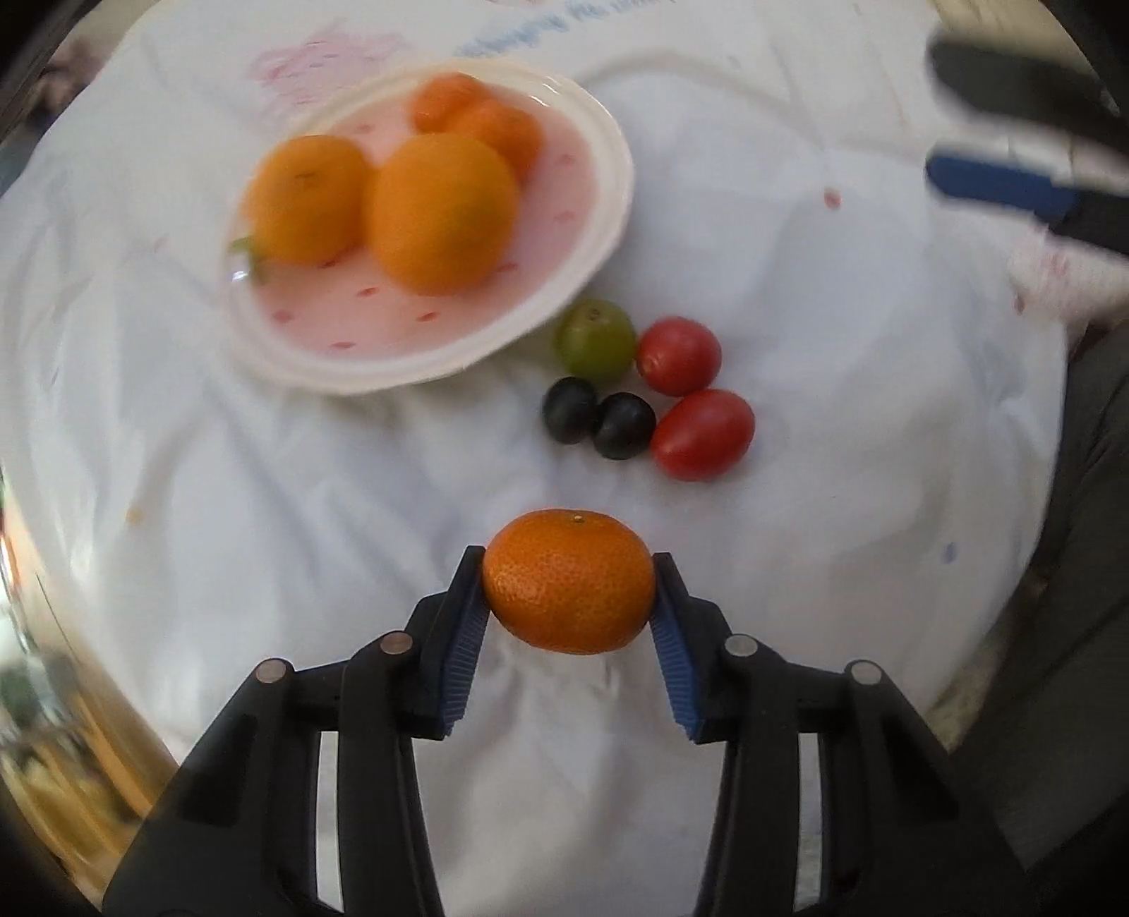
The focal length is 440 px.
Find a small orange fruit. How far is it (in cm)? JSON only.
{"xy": [566, 578], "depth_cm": 9.5}
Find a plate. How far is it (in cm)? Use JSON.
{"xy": [335, 329], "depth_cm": 16.5}
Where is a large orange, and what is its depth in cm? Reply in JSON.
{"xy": [444, 199], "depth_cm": 12.6}
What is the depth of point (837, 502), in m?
0.150
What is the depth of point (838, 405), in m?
0.158
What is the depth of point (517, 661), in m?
0.151
